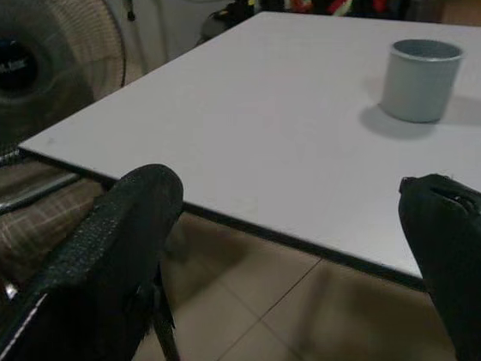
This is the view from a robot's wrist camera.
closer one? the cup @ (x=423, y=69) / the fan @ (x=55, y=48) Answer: The nearer one is the cup.
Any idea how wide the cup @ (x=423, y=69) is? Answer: About 7.0 cm.
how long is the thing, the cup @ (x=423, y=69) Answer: Roughly 10.1 cm at its longest.
